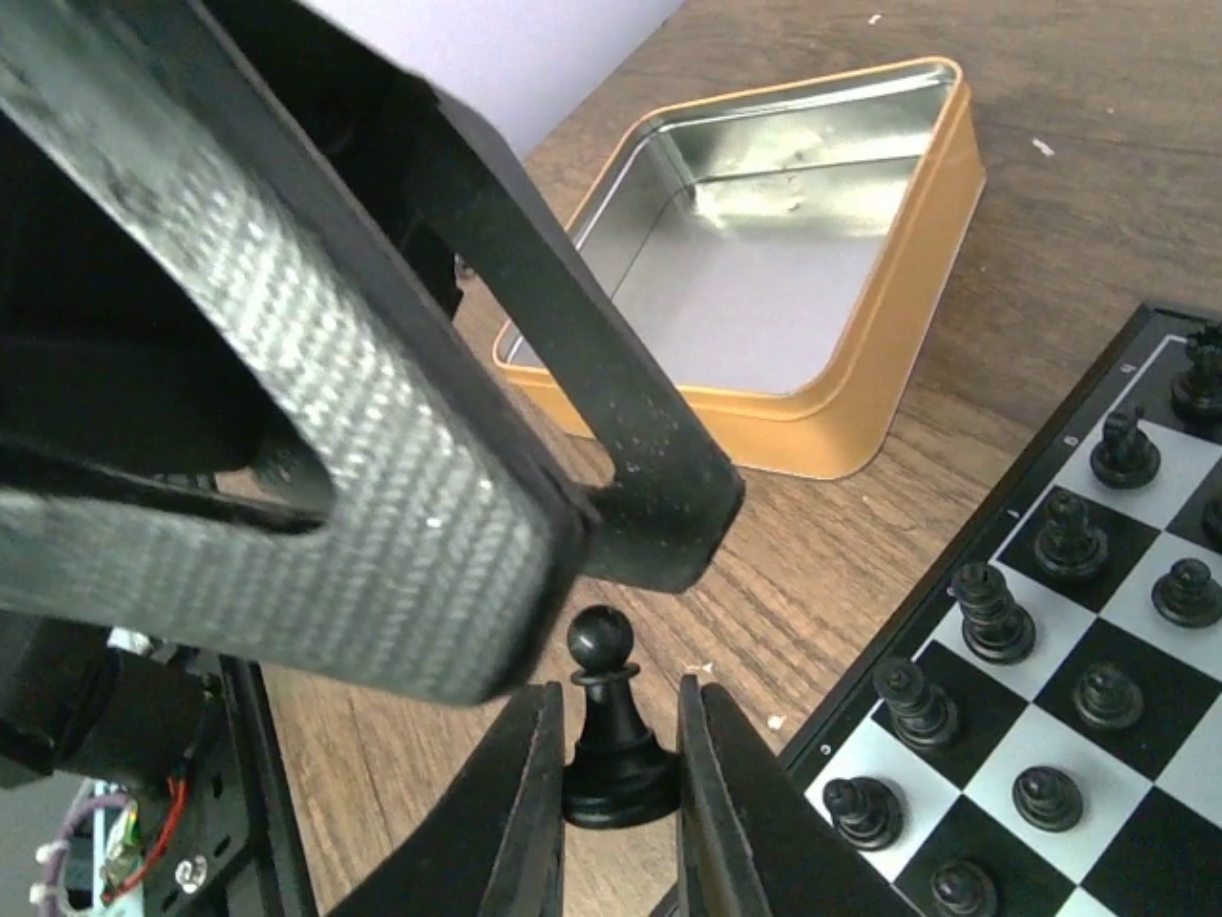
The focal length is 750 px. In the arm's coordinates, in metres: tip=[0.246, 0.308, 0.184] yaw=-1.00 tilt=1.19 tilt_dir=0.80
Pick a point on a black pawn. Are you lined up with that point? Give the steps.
Black pawn: at (621, 782)
Going straight down, the gripper lands at: (619, 727)
Gap right in the picture ~ 0.004 m
Gap up in the picture ~ -0.009 m
Picture right, in the arm's axes = (cos(yaw), sin(yaw)) = (cos(-1.00), sin(-1.00)) = (0.540, -0.841)
Picture up, in the arm's axes = (-sin(yaw), cos(yaw)) = (0.841, 0.540)
Move = gap right * picture right + gap up * picture up = 0.004 * (0.540, -0.841) + (-0.009) * (0.841, 0.540) = (-0.005, -0.008) m
New position = tip + move = (0.246, 0.308) + (-0.005, -0.008) = (0.241, 0.300) m
Distance to move = sqrt((-0.005)**2 + (-0.008)**2) = 0.009 m
Lined up (within 0.02 m)? 0.009 < 0.02, so yes
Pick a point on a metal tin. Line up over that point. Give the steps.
Metal tin: at (770, 234)
Going straight down, the gripper lands at: (619, 727)
Gap right in the picture ~ 0.006 m
Gap up in the picture ~ 0.310 m
Picture right, in the arm's axes = (cos(yaw), sin(yaw)) = (cos(-1.00), sin(-1.00)) = (0.540, -0.841)
Picture up, in the arm's axes = (-sin(yaw), cos(yaw)) = (0.841, 0.540)
Move = gap right * picture right + gap up * picture up = 0.006 * (0.540, -0.841) + 0.310 * (0.841, 0.540) = (0.264, 0.162) m
New position = tip + move = (0.246, 0.308) + (0.264, 0.162) = (0.510, 0.470) m
Distance to move = sqrt(0.264**2 + 0.162**2) = 0.310 m
Lined up before moving (within 0.02 m)? 0.310 >= 0.02, so no
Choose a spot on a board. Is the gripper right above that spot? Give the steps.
Board: at (1142, 851)
Going straight down, the gripper lands at: (619, 727)
Gap right in the picture ~ 0.060 m
Gap up in the picture ~ 0.008 m (measured in the arm's xy plane; from this camera angle, the point appears below the landing spot)
Picture right, in the arm's axes = (cos(yaw), sin(yaw)) = (cos(-1.00), sin(-1.00)) = (0.540, -0.841)
Picture up, in the arm's axes = (-sin(yaw), cos(yaw)) = (0.841, 0.540)
Move = gap right * picture right + gap up * picture up = 0.060 * (0.540, -0.841) + 0.008 * (0.841, 0.540) = (0.039, -0.046) m
New position = tip + move = (0.246, 0.308) + (0.039, -0.046) = (0.285, 0.262) m
Distance to move = sqrt(0.039**2 + (-0.046)**2) = 0.060 m
Lined up (within 0.02 m)? 0.060 >= 0.02, so no
